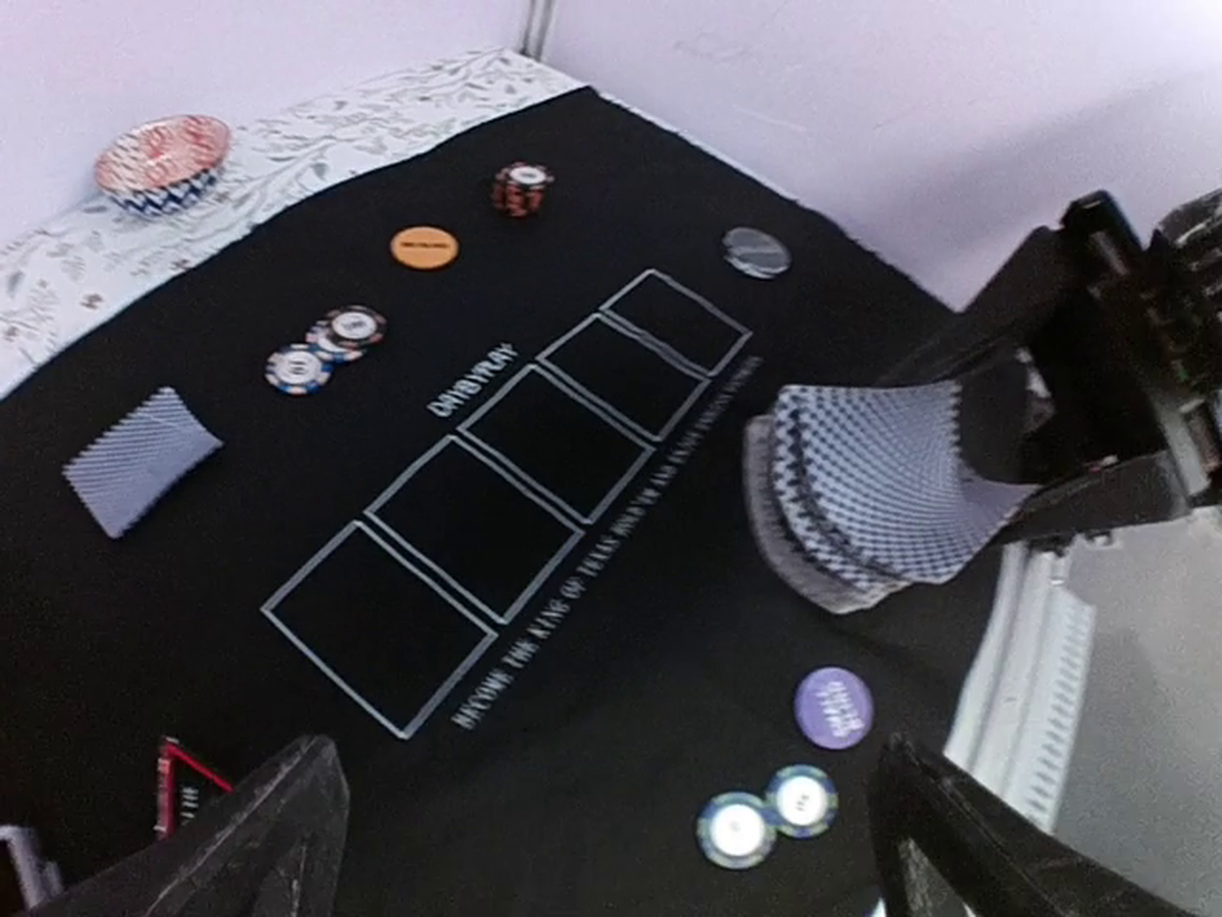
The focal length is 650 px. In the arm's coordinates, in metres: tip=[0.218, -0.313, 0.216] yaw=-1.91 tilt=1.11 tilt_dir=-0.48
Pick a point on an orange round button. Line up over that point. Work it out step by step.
Orange round button: at (422, 247)
Going straight down, the gripper lands at: (478, 835)
Offset right in the picture ~ -0.087 m
Offset up in the picture ~ 0.383 m
Picture right, in the arm's axes = (cos(yaw), sin(yaw)) = (cos(-1.91), sin(-1.91)) = (-0.333, -0.943)
Picture up, in the arm's axes = (-sin(yaw), cos(yaw)) = (0.943, -0.333)
Move = offset right * picture right + offset up * picture up = -0.087 * (-0.333, -0.943) + 0.383 * (0.943, -0.333) = (0.390, -0.045) m
Target = tip + move = (0.218, -0.313) + (0.390, -0.045) = (0.608, -0.358) m
Distance to move = sqrt(0.390**2 + (-0.045)**2) = 0.393 m
Lined up already (within 0.02 m)? 0.393 >= 0.02, so no
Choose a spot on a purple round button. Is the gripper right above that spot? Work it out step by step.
Purple round button: at (833, 705)
Going straight down, the gripper lands at: (478, 835)
Offset right in the picture ~ 0.186 m
Offset up in the picture ~ 0.070 m
Picture right, in the arm's axes = (cos(yaw), sin(yaw)) = (cos(-1.91), sin(-1.91)) = (-0.333, -0.943)
Picture up, in the arm's axes = (-sin(yaw), cos(yaw)) = (0.943, -0.333)
Move = offset right * picture right + offset up * picture up = 0.186 * (-0.333, -0.943) + 0.070 * (0.943, -0.333) = (0.004, -0.199) m
Target = tip + move = (0.218, -0.313) + (0.004, -0.199) = (0.222, -0.512) m
Distance to move = sqrt(0.004**2 + (-0.199)**2) = 0.199 m
Lined up (within 0.02 m)? 0.199 >= 0.02, so no
